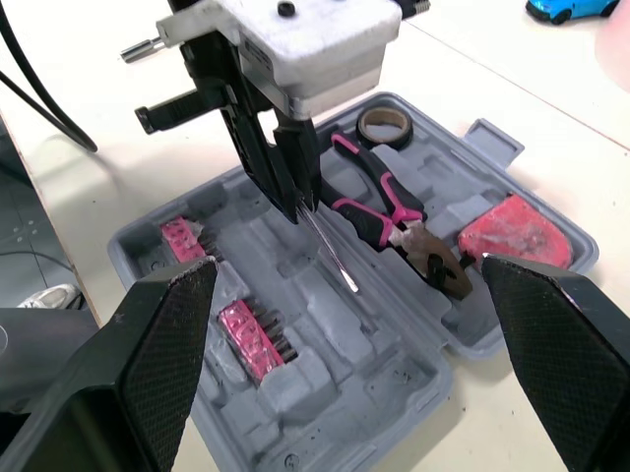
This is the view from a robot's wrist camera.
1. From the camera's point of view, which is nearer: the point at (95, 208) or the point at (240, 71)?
point at (240, 71)
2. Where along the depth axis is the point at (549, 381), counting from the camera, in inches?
2.9
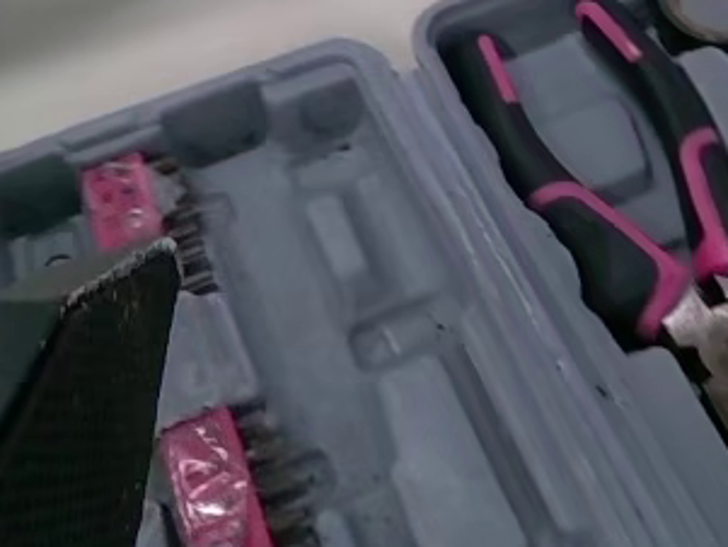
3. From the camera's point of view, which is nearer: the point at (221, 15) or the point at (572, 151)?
point at (572, 151)
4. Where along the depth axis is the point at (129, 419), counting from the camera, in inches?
3.5
